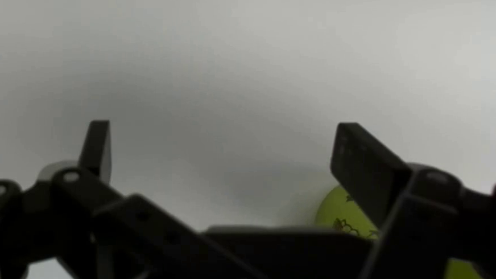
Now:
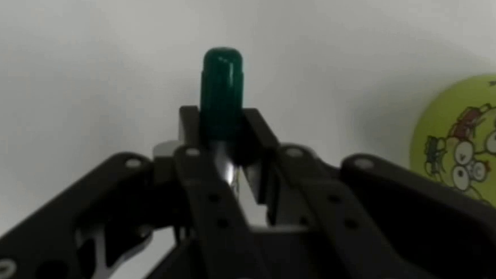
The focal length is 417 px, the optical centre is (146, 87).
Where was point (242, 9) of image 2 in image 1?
[201, 188]
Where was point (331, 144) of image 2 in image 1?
hidden
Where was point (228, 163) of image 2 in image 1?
moved
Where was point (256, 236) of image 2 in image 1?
on the gripper
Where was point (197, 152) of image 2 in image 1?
on the gripper
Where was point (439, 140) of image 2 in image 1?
hidden
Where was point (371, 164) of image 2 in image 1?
on the gripper
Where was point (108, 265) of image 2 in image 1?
on the gripper
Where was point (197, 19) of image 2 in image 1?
[175, 201]
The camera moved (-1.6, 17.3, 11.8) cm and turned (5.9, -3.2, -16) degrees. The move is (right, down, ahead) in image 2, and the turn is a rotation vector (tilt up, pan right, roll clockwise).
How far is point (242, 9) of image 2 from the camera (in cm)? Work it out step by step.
Same point in image 1: (201, 188)
Lens distortion: small
Without the rotation = (201, 188) rotated by (-5.9, 3.2, 16) degrees = (189, 250)
Disparity in y = 250 − 9 = 241 px
Pixels from centre = 250 − 87 = 163 px
Depth = (focal length × move down − pixels from centre × move ahead) ÷ disparity = (417 × 17.3 − 163 × 11.8) ÷ 241 = (7214.1 − 1923.4) ÷ 241 = 5290.7 ÷ 241 = 22.0 cm
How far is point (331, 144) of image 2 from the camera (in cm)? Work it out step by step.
Same point in image 1: hidden, so can't triangulate
Estimated depth ≈ 22.5 cm
